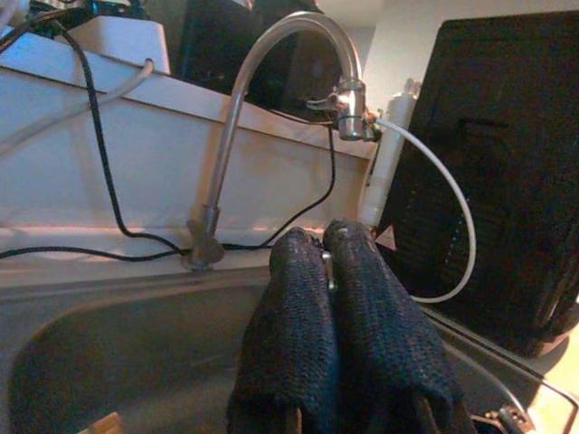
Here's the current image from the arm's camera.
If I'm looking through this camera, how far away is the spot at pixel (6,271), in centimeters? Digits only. 38.0
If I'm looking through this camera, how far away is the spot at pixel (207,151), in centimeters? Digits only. 51.5
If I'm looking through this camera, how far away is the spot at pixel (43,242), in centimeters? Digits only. 41.2
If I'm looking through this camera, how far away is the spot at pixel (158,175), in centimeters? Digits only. 47.9
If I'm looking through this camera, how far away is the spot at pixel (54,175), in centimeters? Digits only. 39.7
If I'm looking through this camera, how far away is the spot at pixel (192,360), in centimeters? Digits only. 49.4
